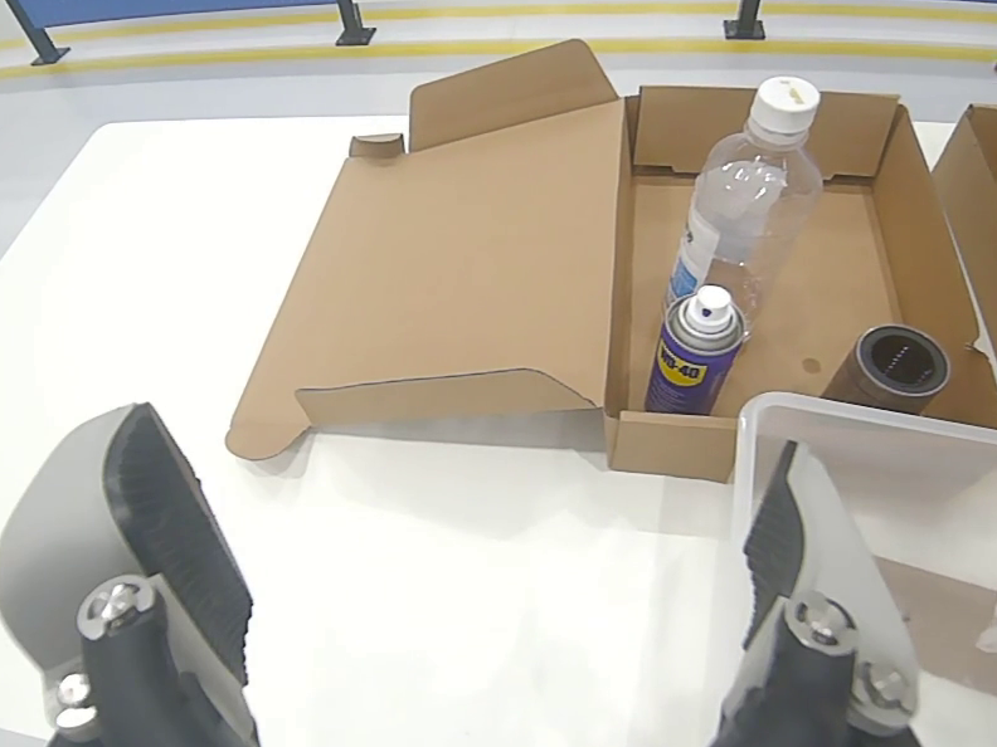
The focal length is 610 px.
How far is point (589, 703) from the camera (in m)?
0.324
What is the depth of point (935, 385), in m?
0.323
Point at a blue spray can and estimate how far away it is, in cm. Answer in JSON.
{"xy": [698, 350], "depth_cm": 32.0}
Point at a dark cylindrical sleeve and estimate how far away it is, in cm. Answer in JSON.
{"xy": [896, 366], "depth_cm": 34.7}
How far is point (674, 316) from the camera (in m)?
0.333
